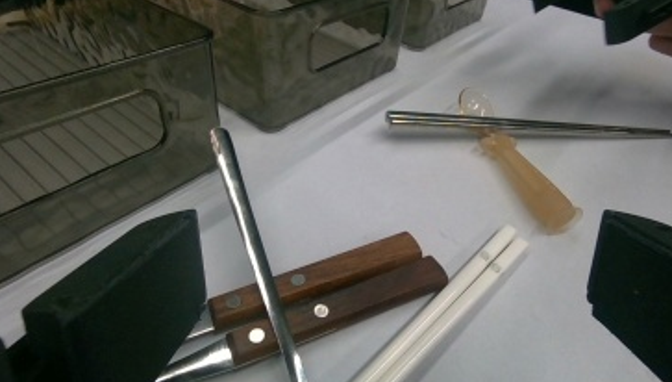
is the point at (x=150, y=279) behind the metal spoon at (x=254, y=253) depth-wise no
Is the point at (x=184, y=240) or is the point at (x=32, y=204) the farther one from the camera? the point at (x=32, y=204)
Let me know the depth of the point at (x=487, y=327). 6.7 in
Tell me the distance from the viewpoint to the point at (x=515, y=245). 7.9 in
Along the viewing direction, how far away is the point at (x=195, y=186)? 8.7 in
